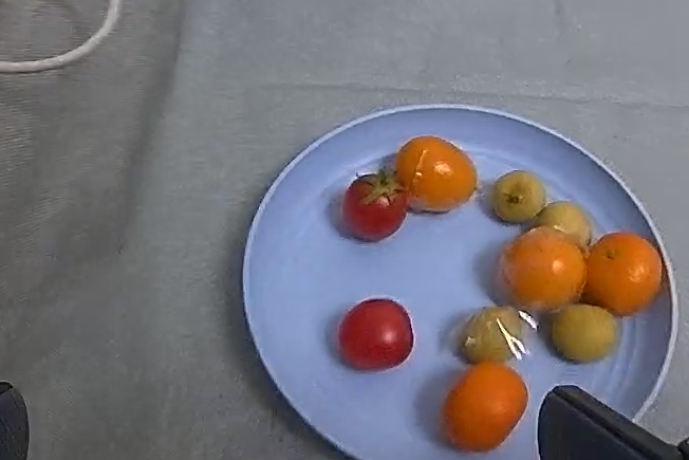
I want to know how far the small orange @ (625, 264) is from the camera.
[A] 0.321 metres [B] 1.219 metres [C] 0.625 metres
A
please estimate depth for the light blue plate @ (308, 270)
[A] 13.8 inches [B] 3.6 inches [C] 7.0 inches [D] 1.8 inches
A
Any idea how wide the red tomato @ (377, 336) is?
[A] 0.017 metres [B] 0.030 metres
B
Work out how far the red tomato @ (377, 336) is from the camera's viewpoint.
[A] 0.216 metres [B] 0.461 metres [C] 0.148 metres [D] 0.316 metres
D
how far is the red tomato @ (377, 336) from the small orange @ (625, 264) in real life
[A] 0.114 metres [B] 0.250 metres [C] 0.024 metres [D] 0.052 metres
A
